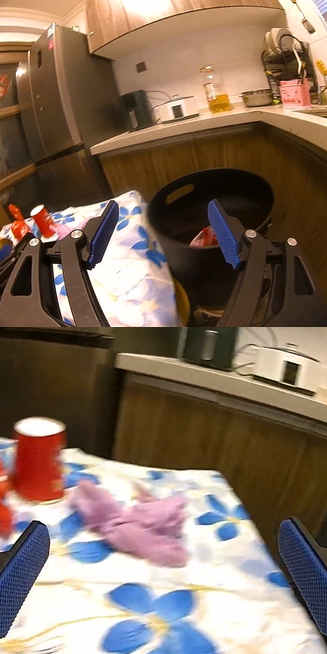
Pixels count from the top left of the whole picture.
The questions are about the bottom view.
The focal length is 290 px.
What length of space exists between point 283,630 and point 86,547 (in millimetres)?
199

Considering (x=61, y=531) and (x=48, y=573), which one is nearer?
(x=48, y=573)

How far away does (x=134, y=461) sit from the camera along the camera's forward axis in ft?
3.21

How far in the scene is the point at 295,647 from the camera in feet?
0.67

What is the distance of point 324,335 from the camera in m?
1.01

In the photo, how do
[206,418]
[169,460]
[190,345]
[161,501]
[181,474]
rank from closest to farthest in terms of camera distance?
[161,501], [181,474], [206,418], [169,460], [190,345]

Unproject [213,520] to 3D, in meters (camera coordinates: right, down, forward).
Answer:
(0.068, 0.042, 0.382)

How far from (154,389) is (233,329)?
0.49 metres

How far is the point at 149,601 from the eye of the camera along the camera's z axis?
224mm

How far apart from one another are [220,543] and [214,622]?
12.9 cm

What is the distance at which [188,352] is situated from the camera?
103.1 centimetres

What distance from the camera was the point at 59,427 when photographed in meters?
0.29

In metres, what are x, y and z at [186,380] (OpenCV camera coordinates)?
(0.068, -0.321, 0.786)

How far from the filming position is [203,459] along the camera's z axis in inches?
34.53

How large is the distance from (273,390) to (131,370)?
438mm

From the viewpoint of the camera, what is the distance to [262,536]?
2.945 feet

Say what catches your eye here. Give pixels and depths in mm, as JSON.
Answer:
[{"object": "flowered tablecloth", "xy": [158, 632], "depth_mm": 197}, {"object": "crumpled purple glove", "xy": [140, 520], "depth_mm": 272}, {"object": "upright red paper cup", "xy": [40, 460], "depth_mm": 283}]

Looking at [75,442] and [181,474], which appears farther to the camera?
[75,442]
